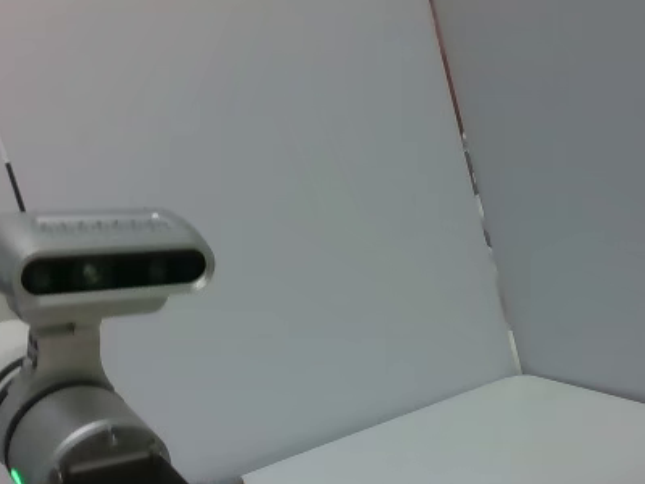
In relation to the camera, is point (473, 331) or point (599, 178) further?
point (473, 331)

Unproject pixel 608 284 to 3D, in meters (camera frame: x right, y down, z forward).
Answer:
(0.235, 0.035, 0.788)

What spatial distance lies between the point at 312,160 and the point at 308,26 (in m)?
0.120

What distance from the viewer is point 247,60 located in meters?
0.880

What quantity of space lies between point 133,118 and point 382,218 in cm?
24.3

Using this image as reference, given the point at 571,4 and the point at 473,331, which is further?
the point at 473,331

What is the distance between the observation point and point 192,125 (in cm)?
86.2

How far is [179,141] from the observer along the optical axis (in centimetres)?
85.9

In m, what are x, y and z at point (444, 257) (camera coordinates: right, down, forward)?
(0.118, 0.015, 0.944)

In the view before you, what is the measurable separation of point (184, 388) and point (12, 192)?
0.215 meters

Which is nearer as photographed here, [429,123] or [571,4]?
[571,4]

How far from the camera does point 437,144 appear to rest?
0.943 metres

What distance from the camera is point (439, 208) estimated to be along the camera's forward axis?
94.3cm

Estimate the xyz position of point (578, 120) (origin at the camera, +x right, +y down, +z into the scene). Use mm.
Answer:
(203, -97, 772)

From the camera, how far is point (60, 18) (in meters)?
0.829

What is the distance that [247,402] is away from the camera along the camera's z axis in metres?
0.877

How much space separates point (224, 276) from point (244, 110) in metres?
0.148

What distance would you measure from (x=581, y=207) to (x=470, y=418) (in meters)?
0.214

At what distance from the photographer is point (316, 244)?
2.952 ft

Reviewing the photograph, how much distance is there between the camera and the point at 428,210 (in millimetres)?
939

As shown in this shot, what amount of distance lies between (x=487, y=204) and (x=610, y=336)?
0.196 m
